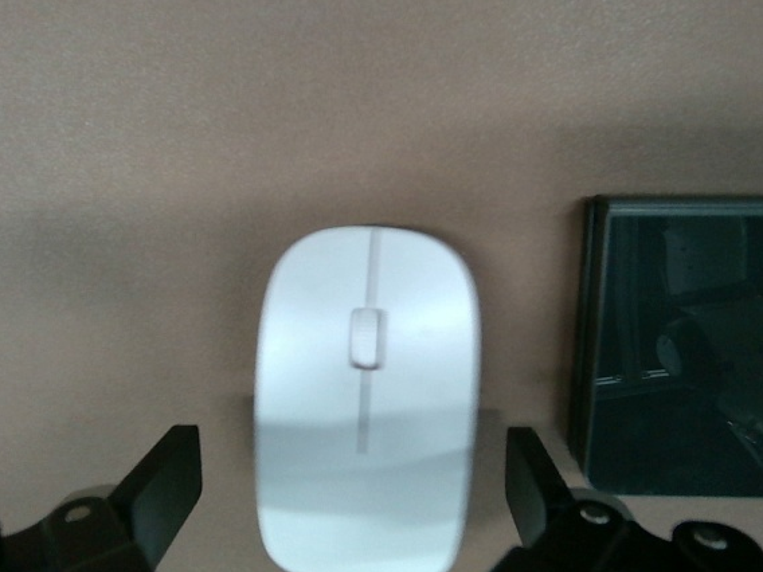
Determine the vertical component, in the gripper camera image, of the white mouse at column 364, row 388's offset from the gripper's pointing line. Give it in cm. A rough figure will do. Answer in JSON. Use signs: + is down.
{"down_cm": -3}
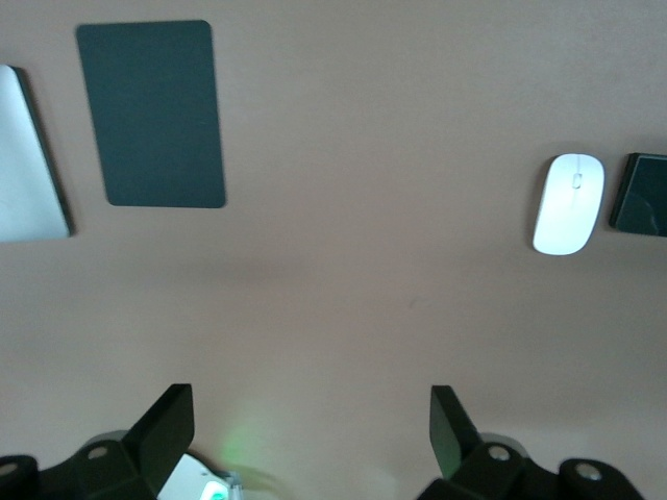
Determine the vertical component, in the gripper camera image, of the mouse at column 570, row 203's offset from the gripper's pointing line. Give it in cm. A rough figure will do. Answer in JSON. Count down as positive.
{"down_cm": -9}
